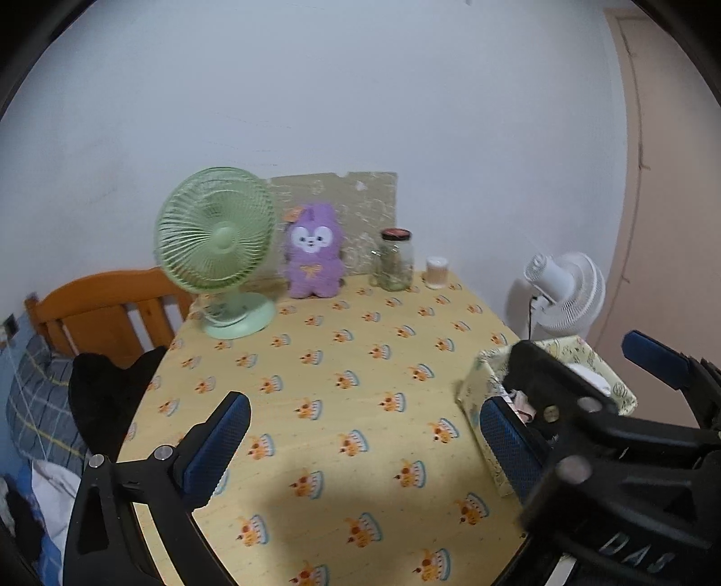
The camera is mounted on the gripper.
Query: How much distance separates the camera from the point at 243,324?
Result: The depth is 524 mm.
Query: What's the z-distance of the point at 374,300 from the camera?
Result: Roughly 632 mm.
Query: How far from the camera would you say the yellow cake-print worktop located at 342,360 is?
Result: It's about 453 mm away.
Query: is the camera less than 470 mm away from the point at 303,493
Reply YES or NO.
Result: YES
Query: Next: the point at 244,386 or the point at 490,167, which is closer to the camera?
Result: The point at 244,386 is nearer.
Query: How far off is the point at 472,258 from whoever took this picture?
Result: Close to 791 mm.
